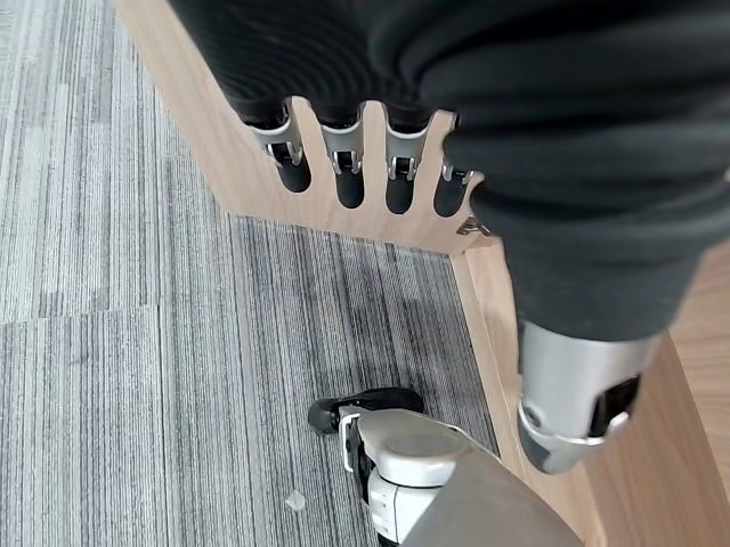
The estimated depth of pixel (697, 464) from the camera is fifty-five centimetres.
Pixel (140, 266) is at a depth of fifty-nine centimetres.
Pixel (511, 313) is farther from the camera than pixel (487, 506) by forty-three centimetres.
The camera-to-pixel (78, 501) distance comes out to forty-nine centimetres.
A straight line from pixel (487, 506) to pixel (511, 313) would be forty-seven centimetres long.
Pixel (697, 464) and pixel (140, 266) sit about ninety-three centimetres from each other.
